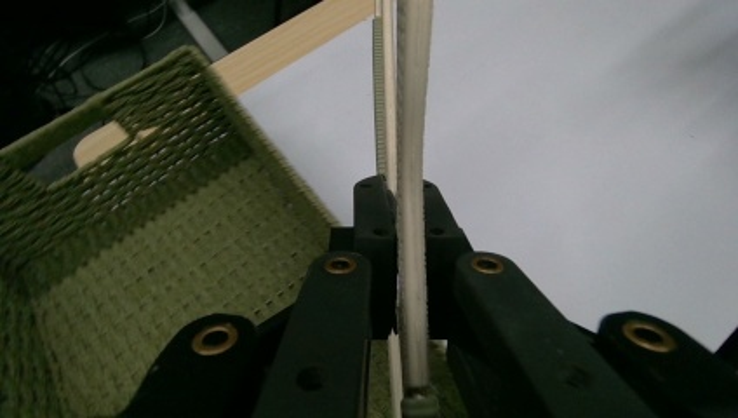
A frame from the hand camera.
Query: Would the basket at (131,262) be farther from the viewpoint than the bar at (415,131)? Reply YES or NO.
Result: YES
Query: Would the surface at (79,61) be farther from the viewpoint than the surface at (54,248)? Reply YES or NO.
Result: YES
Query: Would the surface at (223,40) be farther from the viewpoint than the surface at (324,188)? Reply YES or NO.
Result: YES
Query: If I'm looking through this camera, how far away is the surface at (342,107)? (Unit: m)
Result: 0.433 metres
Query: Estimate the camera's range to the surface at (502,110). (Unit: m)
Result: 0.411 metres
